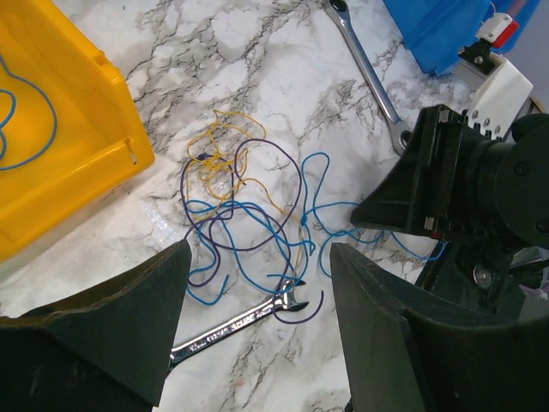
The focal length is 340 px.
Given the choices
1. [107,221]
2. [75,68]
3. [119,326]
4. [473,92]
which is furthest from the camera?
[473,92]

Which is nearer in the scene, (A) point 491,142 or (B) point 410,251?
(A) point 491,142

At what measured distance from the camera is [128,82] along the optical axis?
0.290 m

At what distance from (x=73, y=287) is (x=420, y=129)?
0.923 ft

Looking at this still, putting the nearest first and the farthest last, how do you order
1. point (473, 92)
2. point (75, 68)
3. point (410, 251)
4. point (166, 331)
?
point (166, 331) < point (75, 68) < point (410, 251) < point (473, 92)

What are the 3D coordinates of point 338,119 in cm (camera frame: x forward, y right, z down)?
(38.3, 7.0, -10.3)

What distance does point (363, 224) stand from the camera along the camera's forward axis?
0.314 metres

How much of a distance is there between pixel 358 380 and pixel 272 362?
0.186m

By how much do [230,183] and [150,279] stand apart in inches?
8.20

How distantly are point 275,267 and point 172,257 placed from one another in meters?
0.184

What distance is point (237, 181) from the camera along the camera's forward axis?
30.8 centimetres

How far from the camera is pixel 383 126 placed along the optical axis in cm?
41.3

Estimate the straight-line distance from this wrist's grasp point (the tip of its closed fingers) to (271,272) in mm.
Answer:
152

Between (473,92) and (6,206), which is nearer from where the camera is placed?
(6,206)

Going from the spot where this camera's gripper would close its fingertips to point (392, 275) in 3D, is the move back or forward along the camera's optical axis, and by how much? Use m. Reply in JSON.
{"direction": "back", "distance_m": 0.045}

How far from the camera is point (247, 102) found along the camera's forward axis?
337 mm

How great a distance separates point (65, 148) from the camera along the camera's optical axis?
0.826ft

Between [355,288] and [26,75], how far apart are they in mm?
290

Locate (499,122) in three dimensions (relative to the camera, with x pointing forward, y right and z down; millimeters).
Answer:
(262, 175, -69)

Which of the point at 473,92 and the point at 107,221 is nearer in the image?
the point at 107,221

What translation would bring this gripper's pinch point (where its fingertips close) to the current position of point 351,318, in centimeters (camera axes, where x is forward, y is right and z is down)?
(-3.5, 3.2, 1.8)

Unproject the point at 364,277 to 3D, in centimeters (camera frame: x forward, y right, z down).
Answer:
(10.3, 2.7, 2.1)

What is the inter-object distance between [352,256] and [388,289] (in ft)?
0.110

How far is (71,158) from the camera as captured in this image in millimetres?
252

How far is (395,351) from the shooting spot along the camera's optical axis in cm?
7.2

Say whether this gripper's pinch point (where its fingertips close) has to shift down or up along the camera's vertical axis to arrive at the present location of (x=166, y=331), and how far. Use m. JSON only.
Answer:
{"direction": "down", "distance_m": 0.023}

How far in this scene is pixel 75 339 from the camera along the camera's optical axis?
0.063 meters
